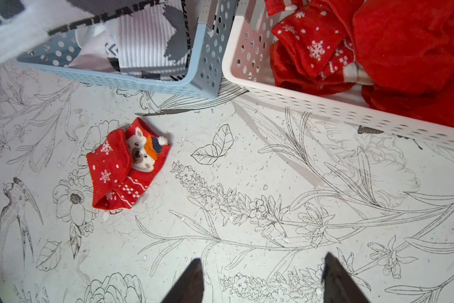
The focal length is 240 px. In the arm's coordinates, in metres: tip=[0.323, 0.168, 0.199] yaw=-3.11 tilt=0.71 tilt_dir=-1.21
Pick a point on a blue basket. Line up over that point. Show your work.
Blue basket: at (214, 22)
Where the gripper would land: (308, 219)
Error right in the picture: about -0.092 m
Error up in the picture: about 0.204 m
Picture right, in the arm's axes = (cos(yaw), sin(yaw)) = (cos(-3.11), sin(-3.11)) = (-1.000, -0.032)
Picture up, in the arm's axes = (-sin(yaw), cos(yaw)) = (0.032, -1.000)
Move = error right * picture right + error up * picture up = -0.092 * (-1.000, -0.032) + 0.204 * (0.032, -1.000) = (0.099, -0.201) m
New position = tip + move = (0.323, 0.168) + (0.099, -0.201) = (0.422, -0.033) m
Distance to move = sqrt(0.099^2 + (-0.201)^2) = 0.224 m
Lined up already (within 0.02 m)? 0.224 >= 0.02, so no
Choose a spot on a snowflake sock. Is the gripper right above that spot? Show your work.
Snowflake sock: at (126, 162)
Where the gripper would land: (308, 219)
Error right in the picture: about -0.239 m
Error up in the picture: about 0.064 m
Picture right, in the arm's axes = (cos(yaw), sin(yaw)) = (cos(-3.11), sin(-3.11)) = (-1.000, -0.032)
Picture up, in the arm's axes = (-sin(yaw), cos(yaw)) = (0.032, -1.000)
Move = error right * picture right + error up * picture up = -0.239 * (-1.000, -0.032) + 0.064 * (0.032, -1.000) = (0.241, -0.056) m
New position = tip + move = (0.323, 0.168) + (0.241, -0.056) = (0.564, 0.112) m
Distance to move = sqrt(0.241^2 + (-0.056)^2) = 0.247 m
Lined up (within 0.02 m)? 0.247 >= 0.02, so no
